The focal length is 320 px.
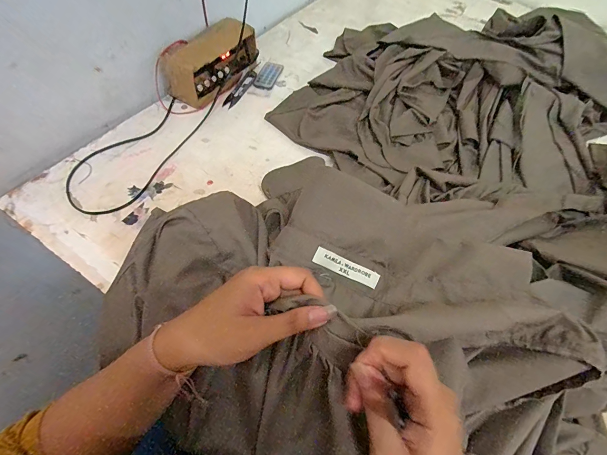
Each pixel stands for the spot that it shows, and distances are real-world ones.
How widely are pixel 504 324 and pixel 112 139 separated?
59.0 cm

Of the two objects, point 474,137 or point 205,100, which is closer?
point 474,137

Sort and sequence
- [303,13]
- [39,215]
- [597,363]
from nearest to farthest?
[597,363]
[39,215]
[303,13]

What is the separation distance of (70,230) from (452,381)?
19.45 inches

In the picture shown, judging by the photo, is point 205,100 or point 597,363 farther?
point 205,100

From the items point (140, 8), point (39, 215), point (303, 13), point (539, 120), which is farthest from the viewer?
point (303, 13)

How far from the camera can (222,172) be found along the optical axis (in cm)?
50.8

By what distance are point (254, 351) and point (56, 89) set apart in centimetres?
48.1

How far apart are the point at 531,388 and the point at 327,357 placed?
0.582 ft

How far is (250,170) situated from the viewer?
1.681 ft

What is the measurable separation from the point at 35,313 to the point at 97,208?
1.084ft

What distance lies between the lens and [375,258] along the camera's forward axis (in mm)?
294

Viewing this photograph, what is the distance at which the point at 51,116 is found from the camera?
0.473 metres

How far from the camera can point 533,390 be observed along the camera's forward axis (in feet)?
0.872

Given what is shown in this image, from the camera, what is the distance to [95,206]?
45.7 centimetres

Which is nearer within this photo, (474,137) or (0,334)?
(474,137)

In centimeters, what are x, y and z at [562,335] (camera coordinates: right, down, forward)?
(21.4, 8.9, 26.2)

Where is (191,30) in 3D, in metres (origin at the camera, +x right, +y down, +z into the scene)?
(-0.204, -0.359, 0.579)

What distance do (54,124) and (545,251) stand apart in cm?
69.0

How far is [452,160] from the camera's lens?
1.694ft

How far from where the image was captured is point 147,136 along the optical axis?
0.534m

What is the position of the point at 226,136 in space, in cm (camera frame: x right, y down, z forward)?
(-13.3, -15.6, 54.6)

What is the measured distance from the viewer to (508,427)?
11.15 inches
